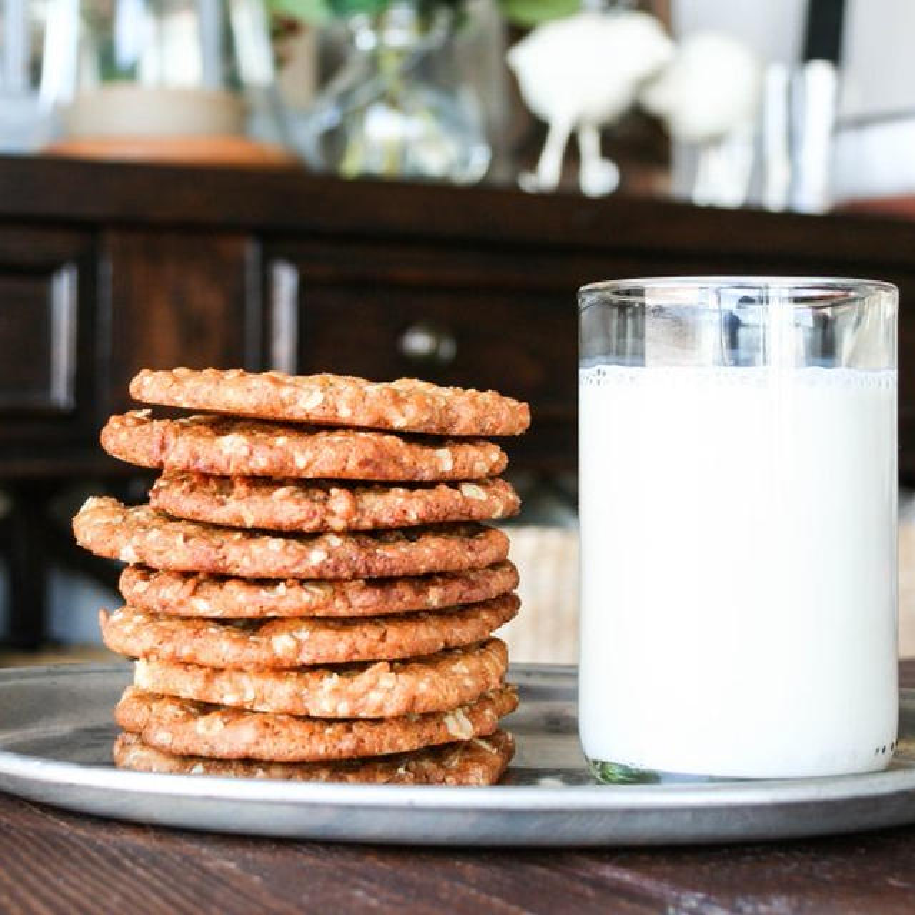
The range from the camera to the glass of milk at pixel (738, 526) is 23.3 inches.
The range from the camera to the glass rim at pixel (747, 283) is 23.2 inches.
The range from the camera to the drawer pull handle at pixel (428, 345) is 53.9 inches.
